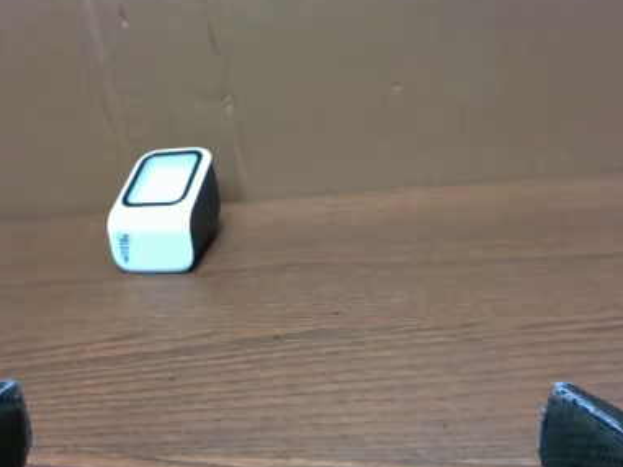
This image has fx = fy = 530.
Q1. Where along the depth axis is the point at 582,28, counting from the camera, in cm? Format: JSON
A1. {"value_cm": 53.3}

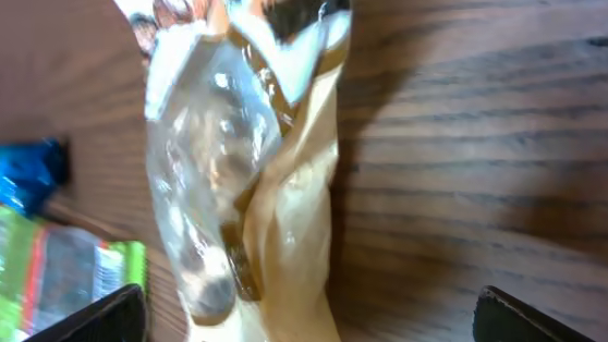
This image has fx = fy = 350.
Q2. Where along the depth axis is the point at 2,171, counting from the camera, in cm? Format: JSON
A2. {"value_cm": 24.7}

